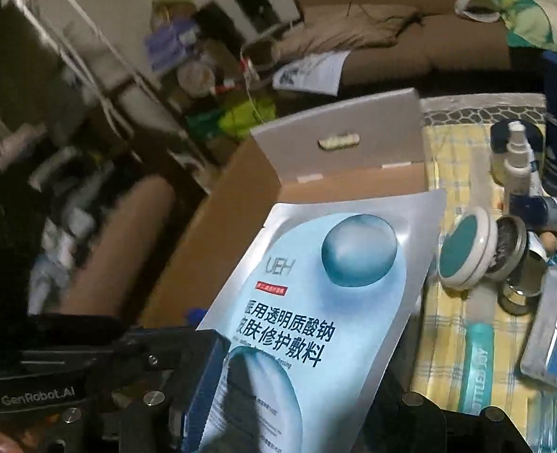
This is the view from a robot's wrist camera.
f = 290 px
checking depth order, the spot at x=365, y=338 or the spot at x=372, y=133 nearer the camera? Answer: The spot at x=365, y=338, it seems.
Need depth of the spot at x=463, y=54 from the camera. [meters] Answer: 0.658 metres from the camera.
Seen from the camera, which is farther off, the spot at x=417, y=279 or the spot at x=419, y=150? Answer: Probably the spot at x=419, y=150.
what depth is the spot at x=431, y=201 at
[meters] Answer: 0.096 metres or so.
